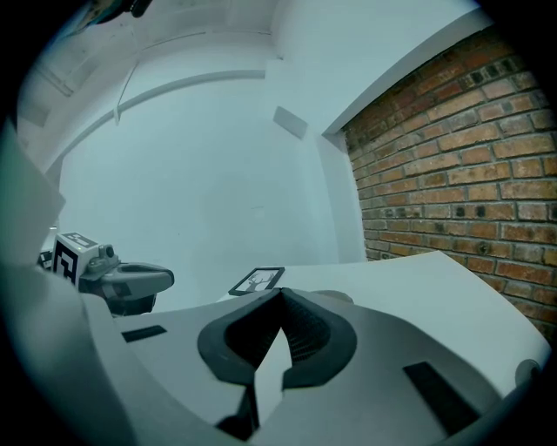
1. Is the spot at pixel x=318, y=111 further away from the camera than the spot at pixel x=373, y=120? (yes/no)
Yes
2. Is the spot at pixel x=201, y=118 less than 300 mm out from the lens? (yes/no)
No
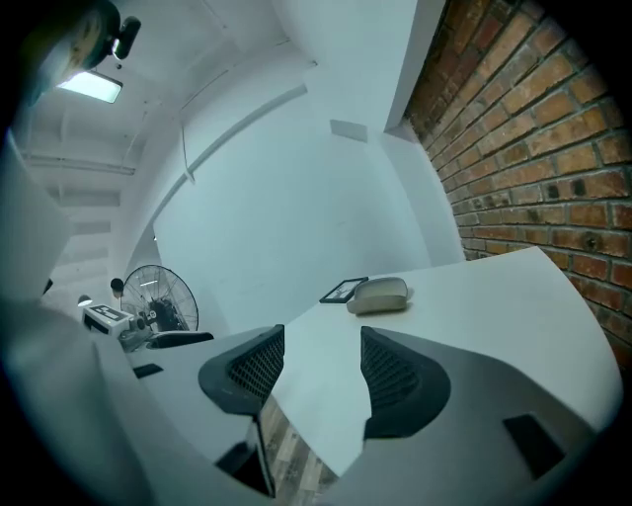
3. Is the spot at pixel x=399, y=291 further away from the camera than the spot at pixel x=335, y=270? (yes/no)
No
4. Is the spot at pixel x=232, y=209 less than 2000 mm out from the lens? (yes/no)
Yes
